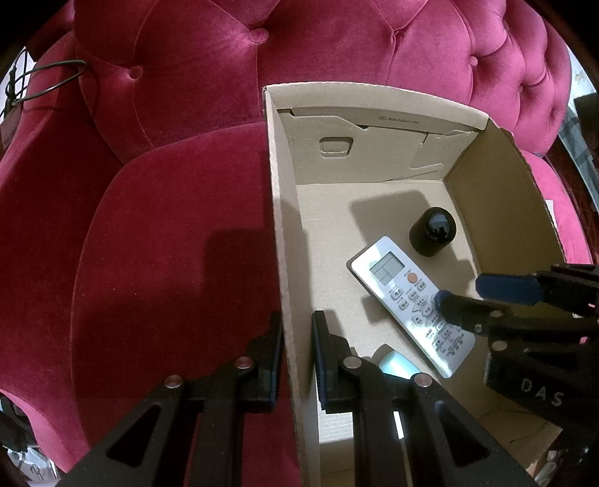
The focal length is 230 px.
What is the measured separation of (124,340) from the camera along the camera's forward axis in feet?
0.566

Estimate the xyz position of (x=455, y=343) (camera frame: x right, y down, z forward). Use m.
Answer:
(0.133, 0.070, 0.147)

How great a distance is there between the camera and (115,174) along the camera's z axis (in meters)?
0.284

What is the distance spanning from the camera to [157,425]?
0.044m

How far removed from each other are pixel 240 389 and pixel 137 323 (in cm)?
17.6

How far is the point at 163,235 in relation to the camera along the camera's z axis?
0.218 meters

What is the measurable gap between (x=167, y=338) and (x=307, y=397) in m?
0.154

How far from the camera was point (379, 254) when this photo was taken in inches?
7.38

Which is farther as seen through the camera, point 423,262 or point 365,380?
point 423,262

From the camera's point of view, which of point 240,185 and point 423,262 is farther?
point 240,185

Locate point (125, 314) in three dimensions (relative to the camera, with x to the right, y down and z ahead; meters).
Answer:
(-0.172, 0.057, 0.184)

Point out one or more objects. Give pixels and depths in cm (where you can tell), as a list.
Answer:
- remote [407,299]: 16.8 cm
- thin cable [60,63]
- red velvet sofa [168,244]: 21.4 cm

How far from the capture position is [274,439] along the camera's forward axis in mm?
141

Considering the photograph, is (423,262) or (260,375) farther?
(423,262)

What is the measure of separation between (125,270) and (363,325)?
0.812 ft

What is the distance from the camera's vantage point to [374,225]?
0.213 meters

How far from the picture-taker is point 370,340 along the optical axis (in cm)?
17.5

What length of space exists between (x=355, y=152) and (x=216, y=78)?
21.7 cm
